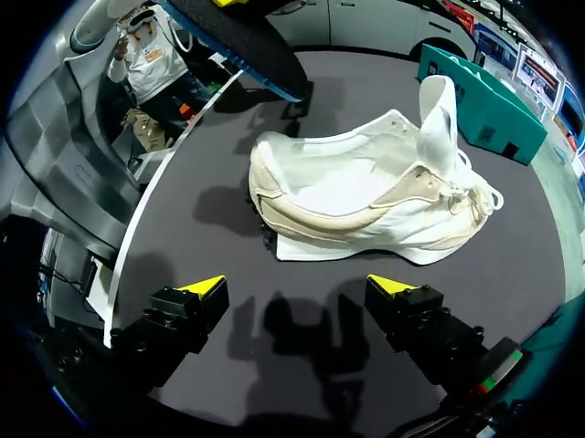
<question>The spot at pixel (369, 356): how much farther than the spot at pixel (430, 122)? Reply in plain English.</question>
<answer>Looks like 55 millimeters.</answer>
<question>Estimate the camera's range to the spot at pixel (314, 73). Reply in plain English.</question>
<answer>It's roughly 467 millimeters from the lens.</answer>
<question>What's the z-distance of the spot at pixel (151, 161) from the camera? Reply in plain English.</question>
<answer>Estimated at 726 millimeters.</answer>
